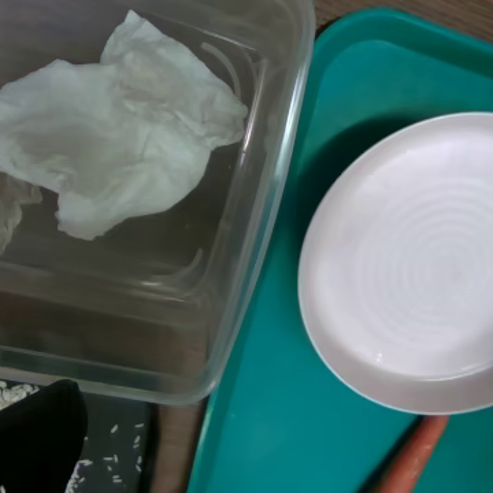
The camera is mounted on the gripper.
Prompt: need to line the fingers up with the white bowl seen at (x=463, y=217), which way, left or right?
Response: Right.

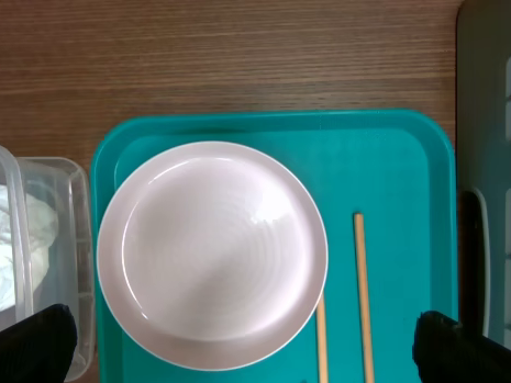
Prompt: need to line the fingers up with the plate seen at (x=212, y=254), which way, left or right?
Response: Left.

